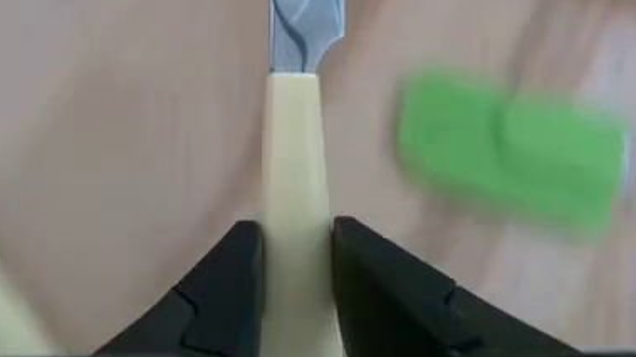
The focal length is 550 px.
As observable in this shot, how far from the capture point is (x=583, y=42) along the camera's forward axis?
6.63 inches

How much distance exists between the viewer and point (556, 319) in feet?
0.498

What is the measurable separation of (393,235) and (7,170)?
3.84 inches

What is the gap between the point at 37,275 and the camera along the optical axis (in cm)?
12.1

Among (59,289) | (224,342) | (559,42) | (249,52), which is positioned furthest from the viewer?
(559,42)

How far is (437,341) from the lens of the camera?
6.5 cm

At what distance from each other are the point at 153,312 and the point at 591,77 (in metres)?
0.148

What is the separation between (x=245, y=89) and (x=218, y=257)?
2.58 inches

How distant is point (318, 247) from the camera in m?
0.106

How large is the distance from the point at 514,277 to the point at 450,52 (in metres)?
0.063

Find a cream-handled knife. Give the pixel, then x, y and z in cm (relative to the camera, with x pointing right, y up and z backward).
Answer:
[299, 155], at (-0.4, 0.5, -10.9)

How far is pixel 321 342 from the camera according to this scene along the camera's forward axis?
0.342ft

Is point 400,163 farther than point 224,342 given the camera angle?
Yes

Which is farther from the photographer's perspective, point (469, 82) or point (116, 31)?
point (469, 82)

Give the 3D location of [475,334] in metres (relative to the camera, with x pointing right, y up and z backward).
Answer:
(0.018, -0.018, -0.066)

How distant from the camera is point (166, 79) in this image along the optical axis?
0.446 feet

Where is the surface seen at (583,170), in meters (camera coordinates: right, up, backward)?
(0.069, 0.003, -0.154)

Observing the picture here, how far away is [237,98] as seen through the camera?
5.51 inches
